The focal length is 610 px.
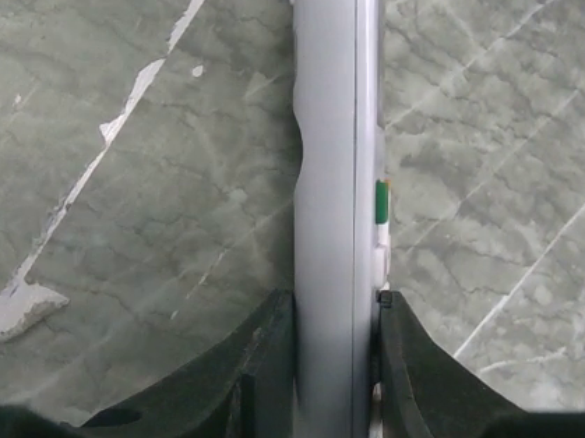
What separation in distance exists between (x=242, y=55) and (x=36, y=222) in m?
0.062

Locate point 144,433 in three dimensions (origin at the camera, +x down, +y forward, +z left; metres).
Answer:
(0.022, 0.065, 0.015)

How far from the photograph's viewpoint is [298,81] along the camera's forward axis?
13.2 cm

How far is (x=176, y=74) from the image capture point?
0.146 metres

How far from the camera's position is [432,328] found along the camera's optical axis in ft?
0.617

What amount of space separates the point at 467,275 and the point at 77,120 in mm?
124

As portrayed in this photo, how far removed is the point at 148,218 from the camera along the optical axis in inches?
5.71

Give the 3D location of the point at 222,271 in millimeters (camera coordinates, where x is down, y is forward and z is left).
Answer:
(13, 155, 17)

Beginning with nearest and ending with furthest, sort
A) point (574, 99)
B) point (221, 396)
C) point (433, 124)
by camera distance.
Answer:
point (221, 396) < point (433, 124) < point (574, 99)

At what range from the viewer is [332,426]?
128 mm

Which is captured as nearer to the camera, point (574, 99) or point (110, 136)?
point (110, 136)

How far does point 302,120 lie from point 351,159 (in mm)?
14

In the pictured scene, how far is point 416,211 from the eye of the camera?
7.15 inches

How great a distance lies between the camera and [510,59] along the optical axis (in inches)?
7.69

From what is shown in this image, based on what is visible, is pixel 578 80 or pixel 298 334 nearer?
pixel 298 334

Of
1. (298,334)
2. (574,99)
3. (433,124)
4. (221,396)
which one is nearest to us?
(221,396)

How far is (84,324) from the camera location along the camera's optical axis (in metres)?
0.140

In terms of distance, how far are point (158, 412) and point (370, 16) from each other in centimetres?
8.8

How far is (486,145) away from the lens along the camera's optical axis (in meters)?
0.193

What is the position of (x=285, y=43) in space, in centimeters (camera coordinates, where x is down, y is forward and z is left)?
(-4.5, 15.8, 0.1)

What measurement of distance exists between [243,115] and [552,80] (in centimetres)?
11.8

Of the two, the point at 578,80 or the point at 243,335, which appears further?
the point at 578,80

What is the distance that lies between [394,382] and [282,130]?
8.8 centimetres
